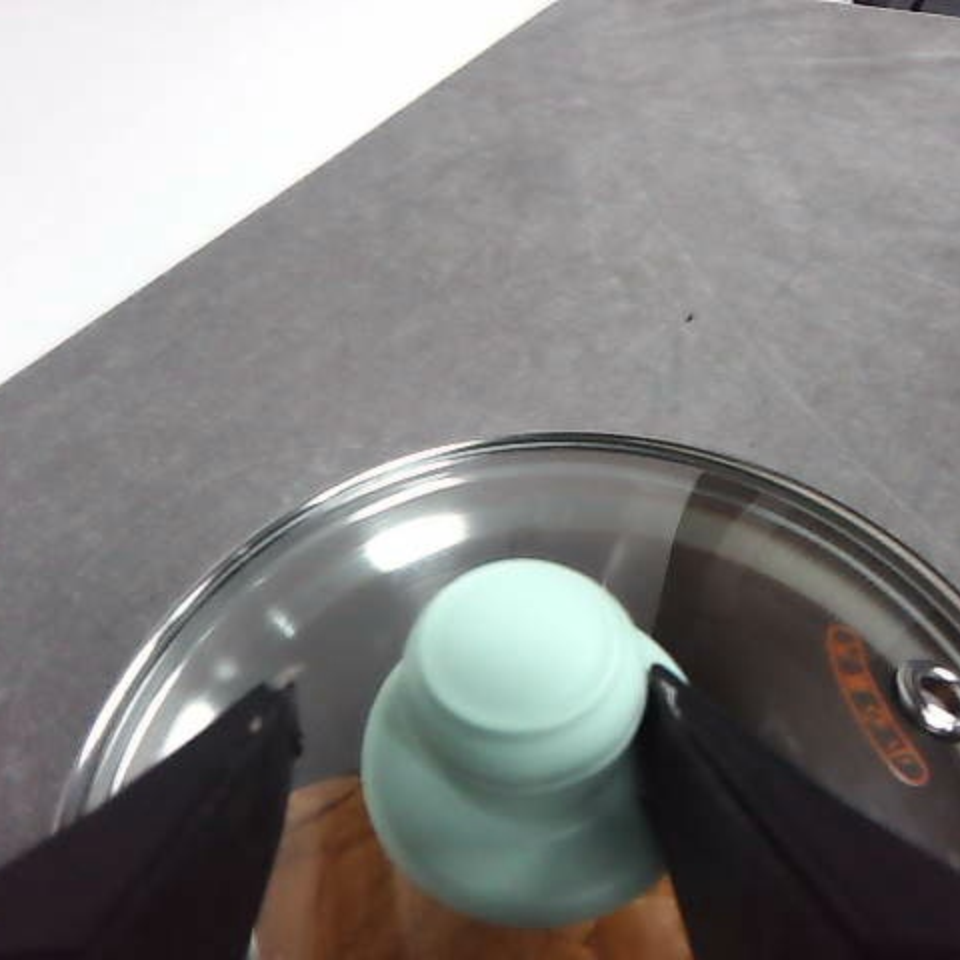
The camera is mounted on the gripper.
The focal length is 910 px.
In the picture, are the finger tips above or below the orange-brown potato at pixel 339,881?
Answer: above
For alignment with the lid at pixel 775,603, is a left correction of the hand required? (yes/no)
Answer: no
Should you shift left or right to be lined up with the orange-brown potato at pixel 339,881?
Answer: left
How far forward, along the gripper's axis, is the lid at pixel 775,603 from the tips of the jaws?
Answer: about 0.047 m
